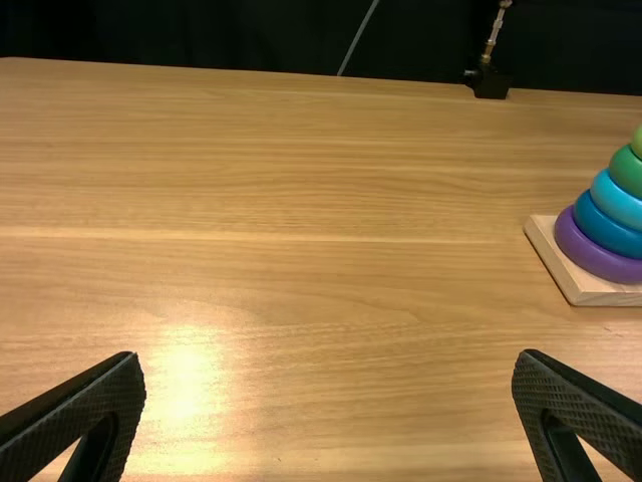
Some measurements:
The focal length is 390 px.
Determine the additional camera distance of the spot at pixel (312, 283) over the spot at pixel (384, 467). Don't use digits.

Three inches.

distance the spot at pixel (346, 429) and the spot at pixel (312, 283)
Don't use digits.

Four inches.

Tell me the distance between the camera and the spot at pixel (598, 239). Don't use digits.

Eleven inches.

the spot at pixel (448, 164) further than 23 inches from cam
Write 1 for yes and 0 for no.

0

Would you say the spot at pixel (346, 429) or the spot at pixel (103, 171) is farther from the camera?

The spot at pixel (103, 171).

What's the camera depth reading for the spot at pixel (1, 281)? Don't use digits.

Ten inches.

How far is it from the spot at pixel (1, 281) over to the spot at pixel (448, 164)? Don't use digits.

Sixteen inches.

